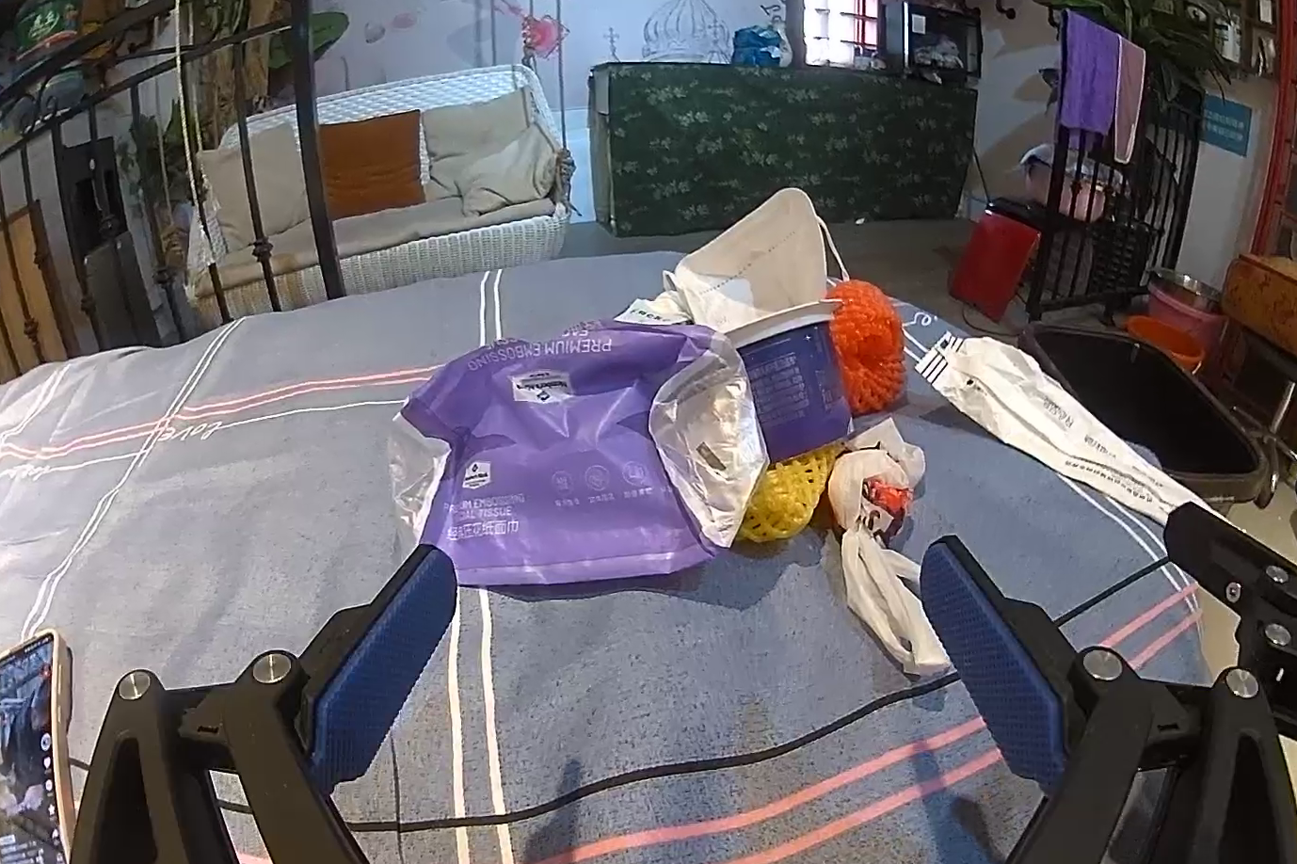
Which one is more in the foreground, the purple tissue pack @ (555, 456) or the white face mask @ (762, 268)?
The purple tissue pack

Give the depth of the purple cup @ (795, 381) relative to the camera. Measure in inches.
9.3 inches

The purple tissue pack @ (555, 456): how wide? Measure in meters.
0.098 meters

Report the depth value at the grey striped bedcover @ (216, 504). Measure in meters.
0.244 meters

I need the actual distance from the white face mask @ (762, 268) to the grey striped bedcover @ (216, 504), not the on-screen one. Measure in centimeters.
37.3 centimeters

